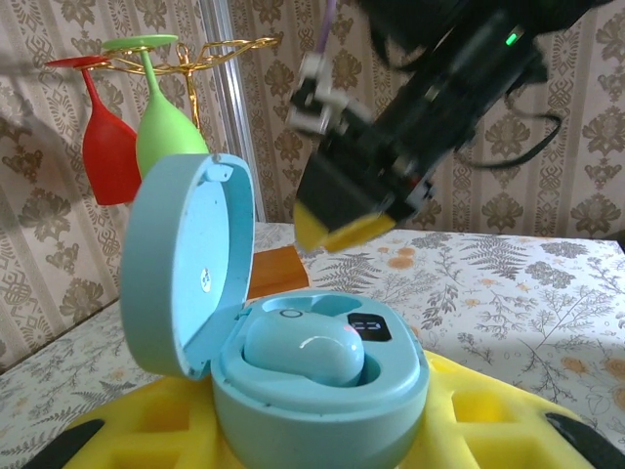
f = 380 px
[request] Could you estimate how far the surface at (x=232, y=236) is from the camera?
Options: 466 millimetres | 101 millimetres | 216 millimetres | 1002 millimetres
[reply] 101 millimetres
[request] Tell me how far into the scene the surface at (x=50, y=287) sits, measured from the camera.
Options: 302 millimetres | 520 millimetres | 896 millimetres
[reply] 520 millimetres
[request] So how far away from us is the surface at (x=310, y=161) in this picture?
Options: 257 millimetres | 57 millimetres | 547 millimetres | 121 millimetres
[reply] 257 millimetres
